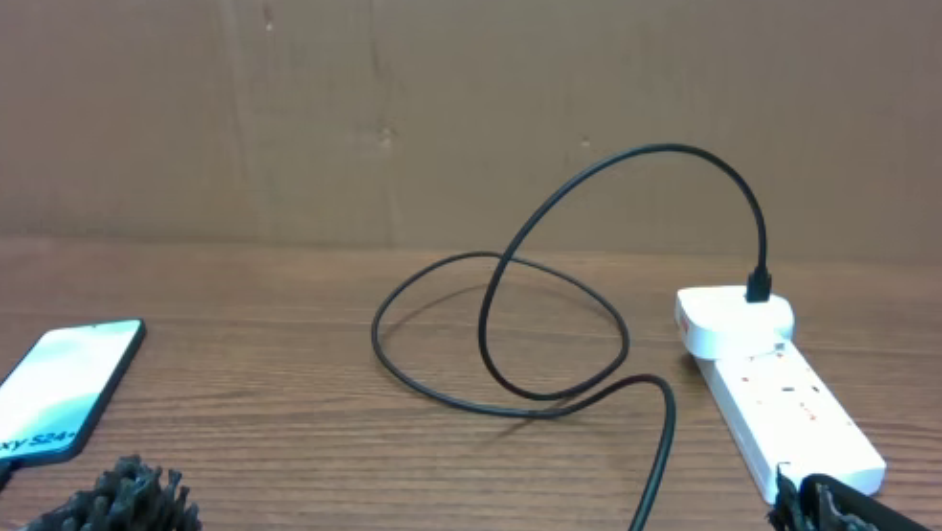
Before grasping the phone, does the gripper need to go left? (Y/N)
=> Y
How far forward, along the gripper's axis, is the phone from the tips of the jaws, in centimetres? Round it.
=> roughly 24 cm
